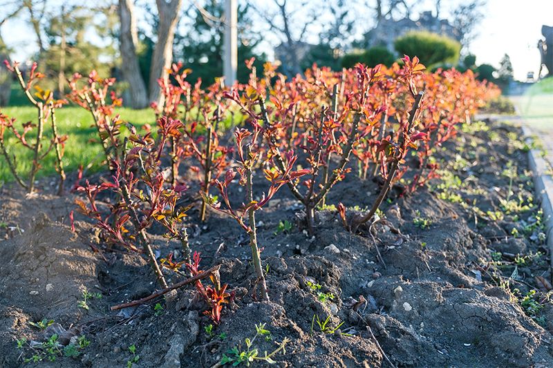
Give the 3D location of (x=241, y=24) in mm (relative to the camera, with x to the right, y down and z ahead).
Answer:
(-2049, -9374, 28031)

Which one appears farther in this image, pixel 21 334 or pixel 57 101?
pixel 57 101

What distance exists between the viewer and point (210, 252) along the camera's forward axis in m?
3.22

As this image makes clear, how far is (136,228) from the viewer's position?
92.4 inches

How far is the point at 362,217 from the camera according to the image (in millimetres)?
3234

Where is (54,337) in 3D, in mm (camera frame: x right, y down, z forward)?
(-1011, 701, 2180)

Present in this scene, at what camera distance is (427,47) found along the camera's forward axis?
1609 cm

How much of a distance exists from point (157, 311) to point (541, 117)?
1256 cm

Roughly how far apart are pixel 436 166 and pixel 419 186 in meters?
0.25

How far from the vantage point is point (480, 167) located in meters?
6.39

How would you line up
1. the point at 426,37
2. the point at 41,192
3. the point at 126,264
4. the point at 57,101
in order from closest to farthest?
the point at 126,264 → the point at 57,101 → the point at 41,192 → the point at 426,37

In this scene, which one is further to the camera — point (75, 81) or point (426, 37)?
point (426, 37)

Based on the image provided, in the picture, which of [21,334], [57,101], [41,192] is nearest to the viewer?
[21,334]

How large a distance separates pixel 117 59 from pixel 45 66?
342 centimetres

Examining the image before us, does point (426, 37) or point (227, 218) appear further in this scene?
point (426, 37)

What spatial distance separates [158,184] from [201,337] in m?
0.72

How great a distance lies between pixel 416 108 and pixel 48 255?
2320 mm

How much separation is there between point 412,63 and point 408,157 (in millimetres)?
3553

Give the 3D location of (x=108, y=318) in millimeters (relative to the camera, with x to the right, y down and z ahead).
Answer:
(-845, 680, 2408)

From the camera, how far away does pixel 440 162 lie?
624 cm

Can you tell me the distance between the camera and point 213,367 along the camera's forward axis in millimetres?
1936

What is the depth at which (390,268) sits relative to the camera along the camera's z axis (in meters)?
3.02

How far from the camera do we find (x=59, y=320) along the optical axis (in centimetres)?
238
